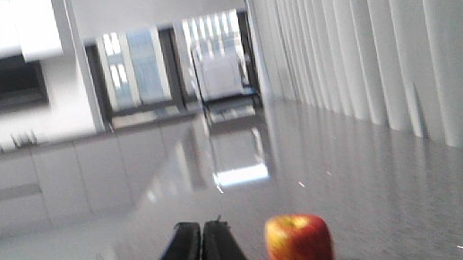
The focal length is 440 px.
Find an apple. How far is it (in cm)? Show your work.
Pixel: (298, 239)
Opposite edges: (268, 254), (331, 245)
Apparent size = sqrt((331 - 268)^2 + (254 - 245)^2) = 64 px
True size ≈ 6.4 cm
Depth = focal length * true size / apparent size = 440 * 6.4 / 64 = 44.0 cm
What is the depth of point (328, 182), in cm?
81.5
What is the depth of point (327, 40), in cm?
168.3
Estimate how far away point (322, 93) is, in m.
1.941
